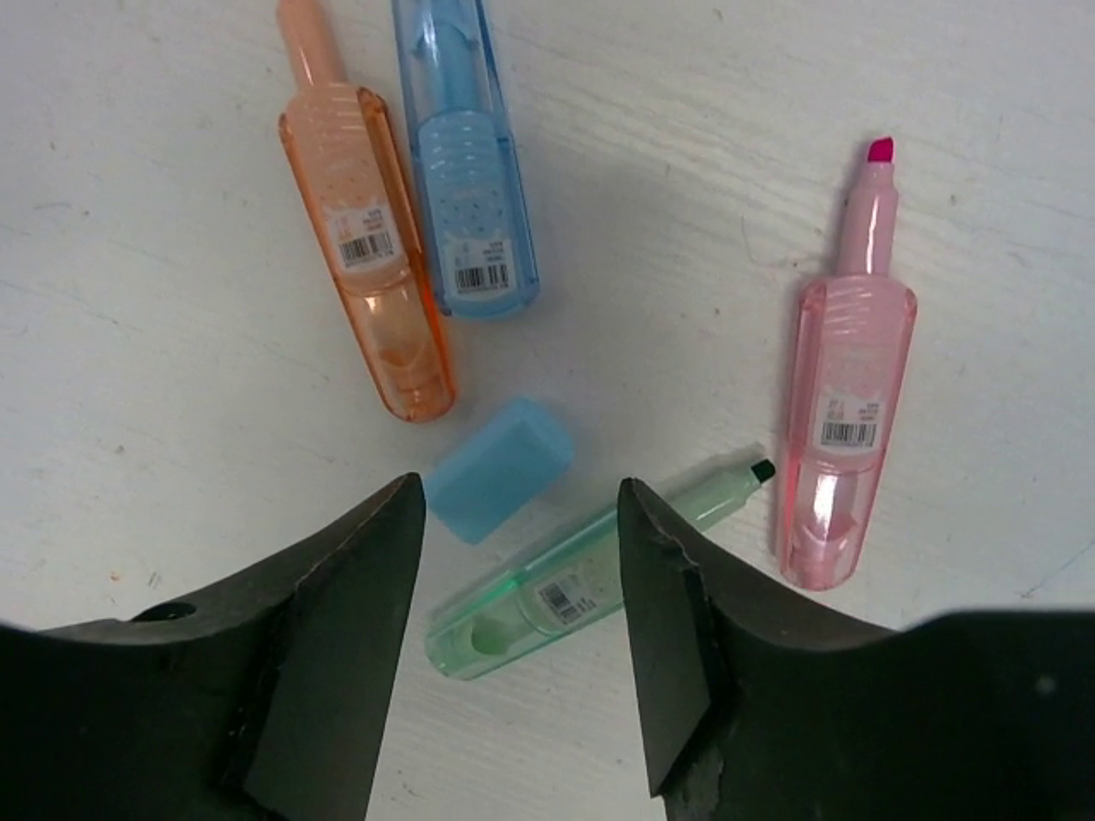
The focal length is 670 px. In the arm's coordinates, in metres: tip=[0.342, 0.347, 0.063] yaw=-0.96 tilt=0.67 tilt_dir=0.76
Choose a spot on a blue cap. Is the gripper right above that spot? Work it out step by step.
Blue cap: at (522, 452)
Where the gripper would land: (538, 456)
Error right in the image: about -0.004 m
Error up in the image: about 0.001 m
Image right, in the arm's axes = (cos(yaw), sin(yaw)) = (cos(-0.96), sin(-0.96)) = (0.574, -0.819)
Image up, in the arm's axes = (-sin(yaw), cos(yaw)) = (0.819, 0.574)
Move = error right * image right + error up * image up = -0.004 * (0.574, -0.819) + 0.001 * (0.819, 0.574) = (-0.001, 0.004) m
New position = tip + move = (0.342, 0.347) + (-0.001, 0.004) = (0.341, 0.351) m
Distance to move = sqrt((-0.001)^2 + 0.004^2) = 0.004 m
Lined up (within 0.02 m)? 0.004 < 0.02, so yes
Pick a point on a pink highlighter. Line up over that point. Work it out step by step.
Pink highlighter: at (858, 315)
Where the gripper would land: (538, 456)
Error right in the image: about 0.077 m
Error up in the image: about 0.039 m
Image right, in the arm's axes = (cos(yaw), sin(yaw)) = (cos(-0.96), sin(-0.96)) = (0.574, -0.819)
Image up, in the arm's axes = (-sin(yaw), cos(yaw)) = (0.819, 0.574)
Move = error right * image right + error up * image up = 0.077 * (0.574, -0.819) + 0.039 * (0.819, 0.574) = (0.076, -0.041) m
New position = tip + move = (0.342, 0.347) + (0.076, -0.041) = (0.418, 0.306) m
Distance to move = sqrt(0.076^2 + (-0.041)^2) = 0.086 m
Lined up before moving (within 0.02 m)? 0.086 >= 0.02, so no
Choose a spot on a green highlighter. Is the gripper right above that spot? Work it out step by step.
Green highlighter: at (560, 585)
Where the gripper would land: (538, 456)
Error right in the image: about 0.006 m
Error up in the image: about -0.038 m
Image right, in the arm's axes = (cos(yaw), sin(yaw)) = (cos(-0.96), sin(-0.96)) = (0.574, -0.819)
Image up, in the arm's axes = (-sin(yaw), cos(yaw)) = (0.819, 0.574)
Move = error right * image right + error up * image up = 0.006 * (0.574, -0.819) + (-0.038) * (0.819, 0.574) = (-0.028, -0.027) m
New position = tip + move = (0.342, 0.347) + (-0.028, -0.027) = (0.314, 0.320) m
Distance to move = sqrt((-0.028)^2 + (-0.027)^2) = 0.039 m
Lined up (within 0.02 m)? 0.039 >= 0.02, so no
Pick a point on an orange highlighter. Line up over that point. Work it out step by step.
Orange highlighter: at (336, 127)
Where the gripper would land: (538, 456)
Error right in the image: about -0.048 m
Error up in the image: about 0.082 m
Image right, in the arm's axes = (cos(yaw), sin(yaw)) = (cos(-0.96), sin(-0.96)) = (0.574, -0.819)
Image up, in the arm's axes = (-sin(yaw), cos(yaw)) = (0.819, 0.574)
Move = error right * image right + error up * image up = -0.048 * (0.574, -0.819) + 0.082 * (0.819, 0.574) = (0.040, 0.086) m
New position = tip + move = (0.342, 0.347) + (0.040, 0.086) = (0.382, 0.433) m
Distance to move = sqrt(0.040^2 + 0.086^2) = 0.095 m
Lined up before moving (within 0.02 m)? 0.095 >= 0.02, so no
